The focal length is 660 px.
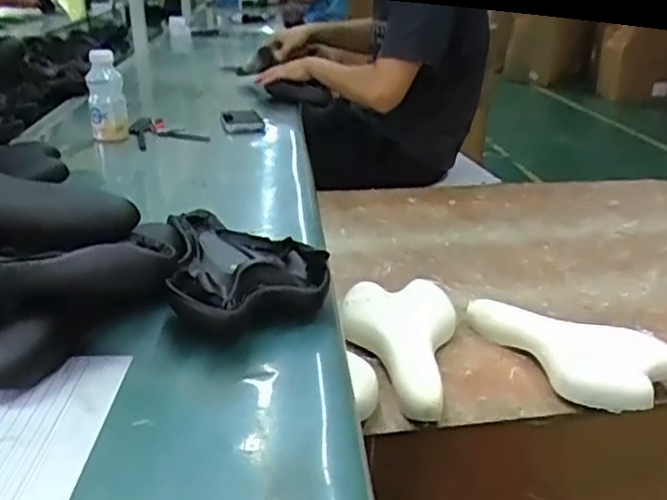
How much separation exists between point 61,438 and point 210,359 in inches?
5.47

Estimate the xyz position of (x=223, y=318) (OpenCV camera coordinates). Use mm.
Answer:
(-96, 60, 575)

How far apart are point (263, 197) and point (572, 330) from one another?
647 mm

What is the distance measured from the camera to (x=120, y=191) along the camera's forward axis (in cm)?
128.1

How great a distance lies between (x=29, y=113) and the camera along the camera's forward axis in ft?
4.735

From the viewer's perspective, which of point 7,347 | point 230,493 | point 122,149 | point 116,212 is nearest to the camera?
point 230,493

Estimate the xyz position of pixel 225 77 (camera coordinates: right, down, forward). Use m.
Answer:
(-0.327, -0.523, 1.989)

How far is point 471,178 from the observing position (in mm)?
1859

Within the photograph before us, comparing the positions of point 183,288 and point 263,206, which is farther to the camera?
point 263,206

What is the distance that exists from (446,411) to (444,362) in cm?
11.8

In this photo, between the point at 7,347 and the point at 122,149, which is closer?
the point at 7,347

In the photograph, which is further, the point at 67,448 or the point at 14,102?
the point at 14,102

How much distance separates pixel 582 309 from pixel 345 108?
2.872 feet

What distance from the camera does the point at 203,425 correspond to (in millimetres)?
484

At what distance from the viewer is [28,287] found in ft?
1.804

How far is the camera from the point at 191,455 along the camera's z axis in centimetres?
45.0

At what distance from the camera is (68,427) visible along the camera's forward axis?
0.482 metres

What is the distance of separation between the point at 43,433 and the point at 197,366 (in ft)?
0.434

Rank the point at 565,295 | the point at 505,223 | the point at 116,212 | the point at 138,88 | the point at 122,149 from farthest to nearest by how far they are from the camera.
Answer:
the point at 138,88, the point at 505,223, the point at 122,149, the point at 565,295, the point at 116,212

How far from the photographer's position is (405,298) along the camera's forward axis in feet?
2.998

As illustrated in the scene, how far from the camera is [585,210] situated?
146.1cm

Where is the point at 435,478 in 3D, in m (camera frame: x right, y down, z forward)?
(0.135, 0.301, 0.867)

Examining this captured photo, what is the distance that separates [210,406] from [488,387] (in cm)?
41.6
